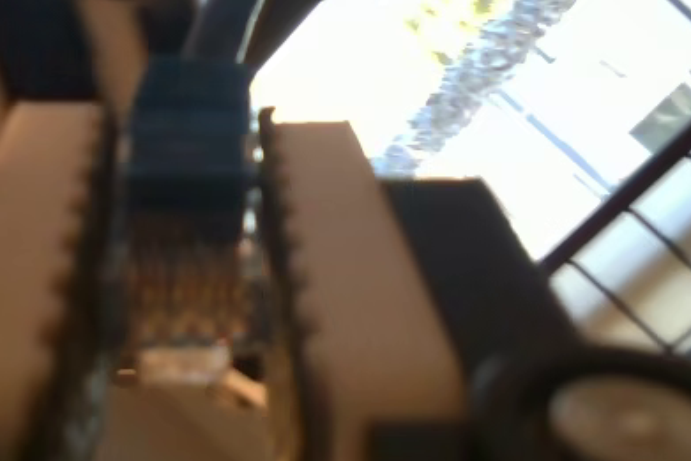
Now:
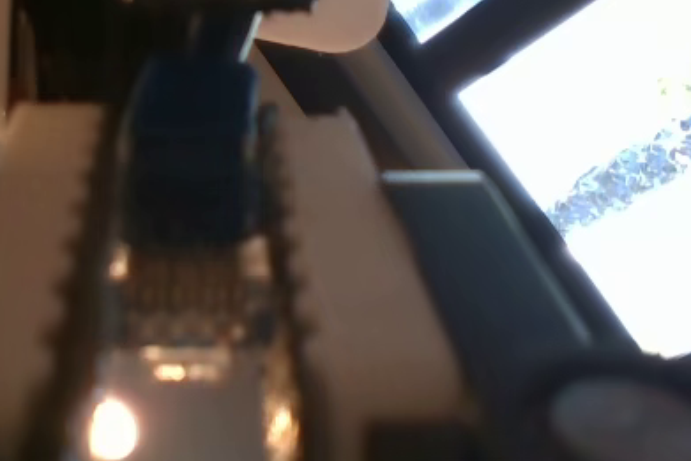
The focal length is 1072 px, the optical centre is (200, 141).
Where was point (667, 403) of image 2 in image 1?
on the gripper
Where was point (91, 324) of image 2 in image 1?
on the gripper
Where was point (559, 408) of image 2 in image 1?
on the gripper
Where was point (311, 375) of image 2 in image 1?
on the gripper
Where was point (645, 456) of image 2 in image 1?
on the gripper
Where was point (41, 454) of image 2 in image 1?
on the gripper
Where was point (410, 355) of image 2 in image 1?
on the gripper
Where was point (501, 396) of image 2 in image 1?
on the gripper
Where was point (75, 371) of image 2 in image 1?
on the gripper
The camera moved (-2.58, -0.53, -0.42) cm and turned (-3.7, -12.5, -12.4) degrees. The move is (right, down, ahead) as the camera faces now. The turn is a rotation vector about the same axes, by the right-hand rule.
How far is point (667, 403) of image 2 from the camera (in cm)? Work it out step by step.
Match in image 1: it moves with the camera, so can't triangulate
Estimated depth ≈ 7.2 cm
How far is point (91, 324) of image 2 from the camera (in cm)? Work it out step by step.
Match in image 1: it moves with the camera, so can't triangulate
Estimated depth ≈ 7.7 cm
